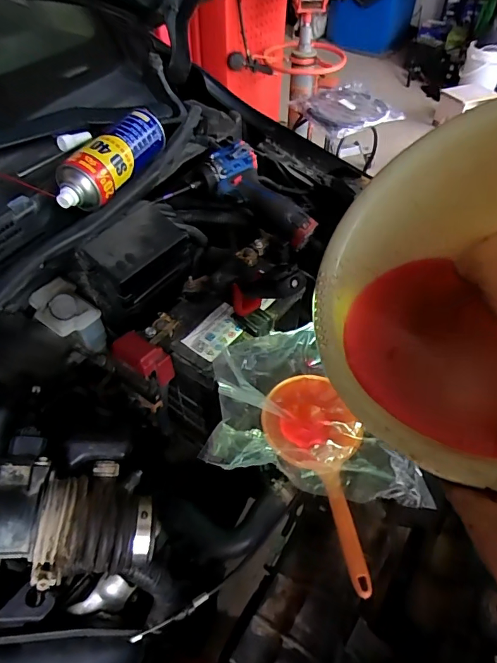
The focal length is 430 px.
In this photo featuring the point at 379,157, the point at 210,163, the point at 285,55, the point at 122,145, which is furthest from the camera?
the point at 379,157

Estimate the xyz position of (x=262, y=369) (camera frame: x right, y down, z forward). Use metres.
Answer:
(0.016, 0.043, 0.494)

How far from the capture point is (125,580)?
18.13 inches

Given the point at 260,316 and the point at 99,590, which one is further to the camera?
the point at 260,316

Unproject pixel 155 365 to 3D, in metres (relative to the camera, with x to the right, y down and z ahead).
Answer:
(-0.112, 0.041, 0.522)

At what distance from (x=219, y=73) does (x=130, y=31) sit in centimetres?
137.6

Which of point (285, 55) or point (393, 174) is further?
point (285, 55)

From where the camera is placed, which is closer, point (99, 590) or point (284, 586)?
point (99, 590)

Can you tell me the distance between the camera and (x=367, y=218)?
0.49m

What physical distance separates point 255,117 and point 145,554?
724 millimetres

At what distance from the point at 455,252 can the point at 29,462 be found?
0.53m

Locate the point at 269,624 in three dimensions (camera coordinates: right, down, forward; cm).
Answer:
(2.3, 32.3, 47.7)

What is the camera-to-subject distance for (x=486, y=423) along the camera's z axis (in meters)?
0.43

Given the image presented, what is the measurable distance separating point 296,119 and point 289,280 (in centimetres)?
164.4

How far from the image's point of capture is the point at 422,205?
0.51 m

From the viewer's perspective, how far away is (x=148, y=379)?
526 mm

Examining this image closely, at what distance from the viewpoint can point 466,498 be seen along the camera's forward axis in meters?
0.31

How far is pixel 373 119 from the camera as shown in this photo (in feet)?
5.76

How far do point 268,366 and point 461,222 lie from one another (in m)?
0.29

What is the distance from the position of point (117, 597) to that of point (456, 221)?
0.56 meters

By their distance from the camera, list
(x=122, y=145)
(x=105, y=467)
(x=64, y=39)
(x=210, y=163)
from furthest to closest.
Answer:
1. (x=64, y=39)
2. (x=210, y=163)
3. (x=122, y=145)
4. (x=105, y=467)

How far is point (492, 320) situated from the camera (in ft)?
1.56

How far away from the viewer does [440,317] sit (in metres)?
0.50
